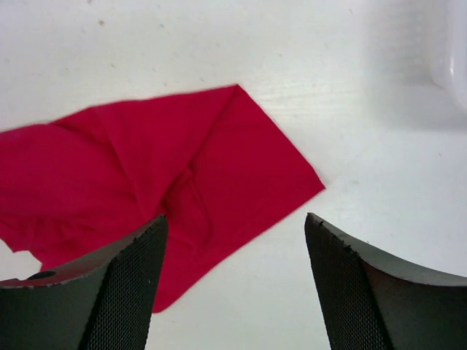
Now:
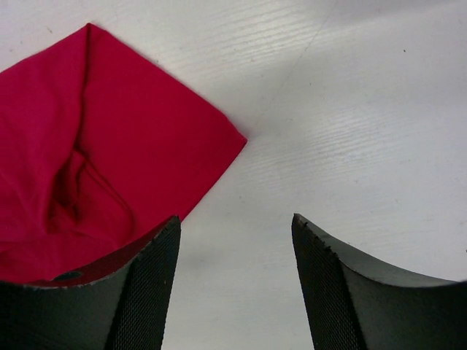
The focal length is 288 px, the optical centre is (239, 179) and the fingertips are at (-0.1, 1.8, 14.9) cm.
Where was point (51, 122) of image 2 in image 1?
[179, 142]
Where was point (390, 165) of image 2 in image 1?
[417, 229]
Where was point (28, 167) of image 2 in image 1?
[149, 171]
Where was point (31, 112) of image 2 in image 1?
[165, 130]
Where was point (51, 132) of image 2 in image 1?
[177, 149]
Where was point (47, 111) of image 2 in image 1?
[179, 133]
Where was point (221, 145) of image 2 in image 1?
[303, 187]
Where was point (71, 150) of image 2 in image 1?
[186, 166]
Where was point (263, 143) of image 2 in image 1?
[333, 193]
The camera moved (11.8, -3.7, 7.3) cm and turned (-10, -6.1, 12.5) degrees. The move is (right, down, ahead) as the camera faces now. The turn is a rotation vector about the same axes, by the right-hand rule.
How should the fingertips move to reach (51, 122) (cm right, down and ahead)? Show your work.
Same point in image 1: (179, 142)
Lens distortion: small
Corrected for the turn = (179, 142) rotated by (10, 6.1, -12.5) degrees = (197, 102)
Disparity in x = 197 - 51 = 146 px
Pixels from centre = 197 - 239 = -42 px
Depth = (focal length · move right - pixels from centre · move ahead) / disparity = (288 · 11.8 - (-42) · 7.3) / 146 = (3398.4 - (-306.6)) / 146 = 3705 / 146 = 25.4 cm
Right of the camera ≈ -16.8 cm
Down from the camera ≈ -5.1 cm
Offset = (right, down, depth) - fingertips = (-16.8, -5.1, 25.4) - (-0.1, 1.8, 14.9) = (-16.7, -6.9, 10.5) cm
Is that point where the fingertips would close? no
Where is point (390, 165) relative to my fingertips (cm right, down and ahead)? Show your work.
Same point in image 1: (417, 229)
Lens distortion: small
Corrected for the turn = (417, 229) rotated by (10, 6.1, -12.5) degrees = (463, 135)
Disparity in x = 463 - 390 = 73 px
Pixels from centre = 463 - 239 = 224 px
Depth = (focal length · move right - pixels from centre · move ahead) / disparity = (288 · 11.8 - 224 · 7.3) / 73 = (3398.4 - 1635.2) / 73 = 1763.2 / 73 = 24.2 cm
Right of the camera = (x - centre x) · depth / focal length = (390 - 239) · 24.2 / 288 = 12.7 cm
Down from the camera = (y - centre y) · depth / focal length = (165 - 179) · 24.2 / 288 = -1.2 cm
Offset = (right, down, depth) - fingertips = (12.7, -1.2, 24.2) - (-0.1, 1.8, 14.9) = (12.8, -3.0, 9.3) cm
Is that point where the fingertips would close? no
